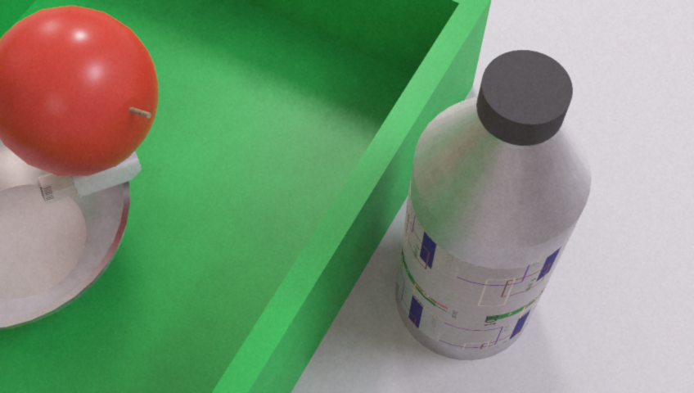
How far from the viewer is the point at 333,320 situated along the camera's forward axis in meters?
0.45

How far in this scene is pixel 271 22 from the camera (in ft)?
1.76

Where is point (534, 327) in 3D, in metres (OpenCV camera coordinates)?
(0.091, 0.064, 0.452)

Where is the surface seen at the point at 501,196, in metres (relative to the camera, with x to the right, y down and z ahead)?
(0.054, 0.000, 0.326)

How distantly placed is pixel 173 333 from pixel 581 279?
0.20 metres

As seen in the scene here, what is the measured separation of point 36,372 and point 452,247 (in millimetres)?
213

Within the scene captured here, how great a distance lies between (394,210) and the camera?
468mm

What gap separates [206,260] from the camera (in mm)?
464

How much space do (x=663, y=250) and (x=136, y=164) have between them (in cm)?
26.5

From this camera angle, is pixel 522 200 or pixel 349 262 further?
pixel 349 262

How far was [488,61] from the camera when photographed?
1.736ft

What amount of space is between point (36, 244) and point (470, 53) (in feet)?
0.78

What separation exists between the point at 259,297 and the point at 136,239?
7.0 centimetres

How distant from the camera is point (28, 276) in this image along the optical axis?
1.491 feet

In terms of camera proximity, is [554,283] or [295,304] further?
[554,283]

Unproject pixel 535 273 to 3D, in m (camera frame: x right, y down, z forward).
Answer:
(0.074, 0.030, 0.364)

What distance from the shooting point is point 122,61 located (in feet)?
1.27

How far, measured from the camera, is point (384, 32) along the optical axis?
501 mm

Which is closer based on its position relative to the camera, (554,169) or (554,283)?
(554,169)

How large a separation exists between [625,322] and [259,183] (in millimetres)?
196

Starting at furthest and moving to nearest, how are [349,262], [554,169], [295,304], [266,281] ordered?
[266,281]
[349,262]
[295,304]
[554,169]

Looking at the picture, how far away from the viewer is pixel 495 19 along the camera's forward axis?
0.54 m

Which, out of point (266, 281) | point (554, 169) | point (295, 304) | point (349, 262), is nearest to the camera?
point (554, 169)
